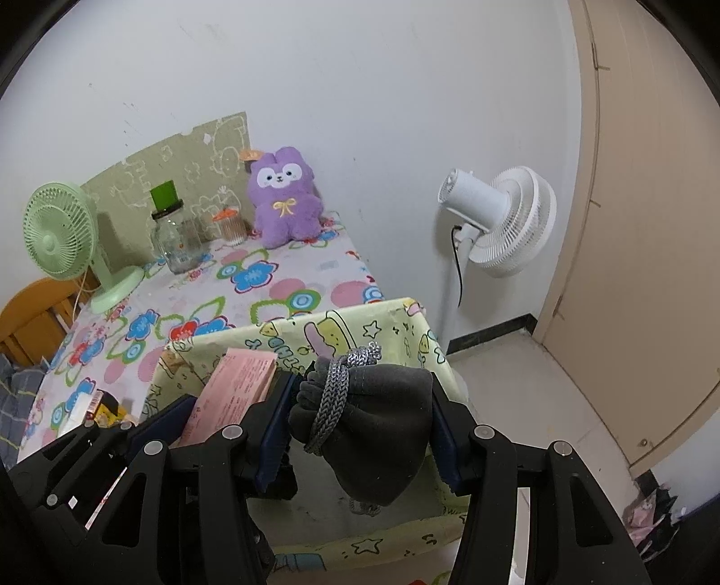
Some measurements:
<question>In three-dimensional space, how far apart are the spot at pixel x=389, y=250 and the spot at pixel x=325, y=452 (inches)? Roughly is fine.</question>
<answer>28 in</answer>
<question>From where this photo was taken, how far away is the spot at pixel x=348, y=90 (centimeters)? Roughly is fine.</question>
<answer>48 cm</answer>
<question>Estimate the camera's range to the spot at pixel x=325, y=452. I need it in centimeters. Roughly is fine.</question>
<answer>9 cm</answer>
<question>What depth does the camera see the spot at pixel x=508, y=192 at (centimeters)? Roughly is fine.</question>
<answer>54 cm</answer>
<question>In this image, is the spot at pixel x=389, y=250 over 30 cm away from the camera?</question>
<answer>Yes</answer>
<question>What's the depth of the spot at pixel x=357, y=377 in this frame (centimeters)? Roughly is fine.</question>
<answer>9 cm</answer>
